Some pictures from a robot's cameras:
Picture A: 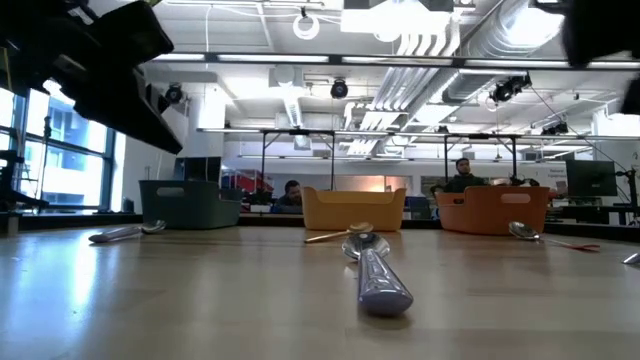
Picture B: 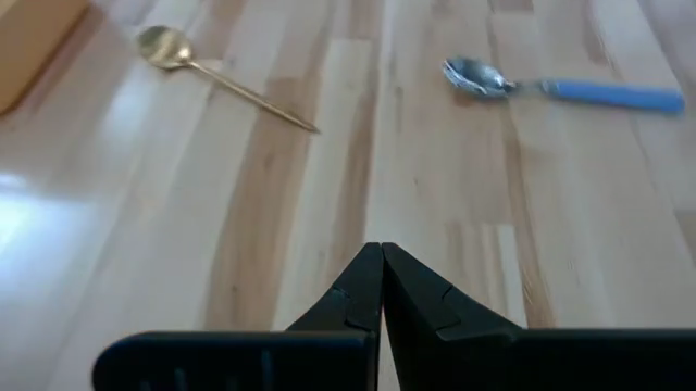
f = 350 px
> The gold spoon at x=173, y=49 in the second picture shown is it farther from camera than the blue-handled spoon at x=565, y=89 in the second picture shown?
Yes.
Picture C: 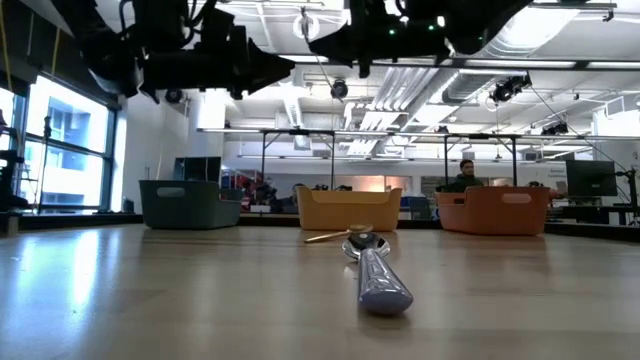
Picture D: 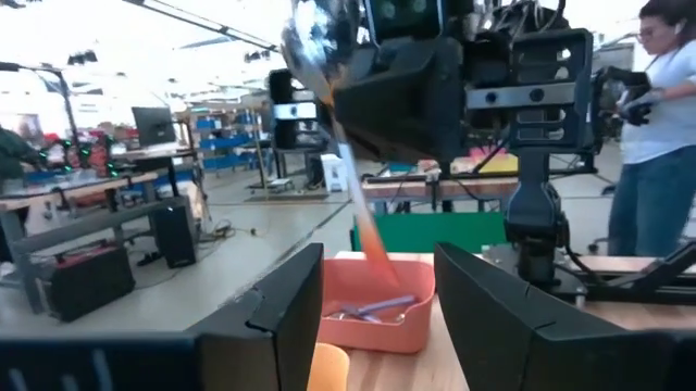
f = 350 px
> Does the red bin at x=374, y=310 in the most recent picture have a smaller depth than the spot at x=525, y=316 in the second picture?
No.
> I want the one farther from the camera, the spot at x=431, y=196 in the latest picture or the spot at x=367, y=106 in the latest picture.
The spot at x=431, y=196 in the latest picture.
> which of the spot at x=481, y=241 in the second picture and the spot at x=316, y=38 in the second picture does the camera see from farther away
The spot at x=316, y=38 in the second picture.
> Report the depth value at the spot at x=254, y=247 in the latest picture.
366.6 cm.
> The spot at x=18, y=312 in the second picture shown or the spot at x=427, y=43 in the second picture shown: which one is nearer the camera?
The spot at x=18, y=312 in the second picture shown.
